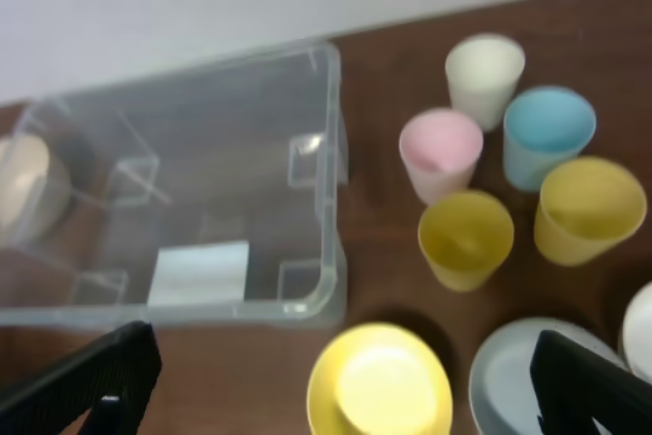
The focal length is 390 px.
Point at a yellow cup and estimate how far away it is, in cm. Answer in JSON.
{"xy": [591, 213], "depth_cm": 35.6}
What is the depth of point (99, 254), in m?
0.509
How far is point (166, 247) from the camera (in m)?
0.490
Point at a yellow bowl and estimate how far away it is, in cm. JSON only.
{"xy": [379, 386], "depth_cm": 36.1}
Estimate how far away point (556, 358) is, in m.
0.081
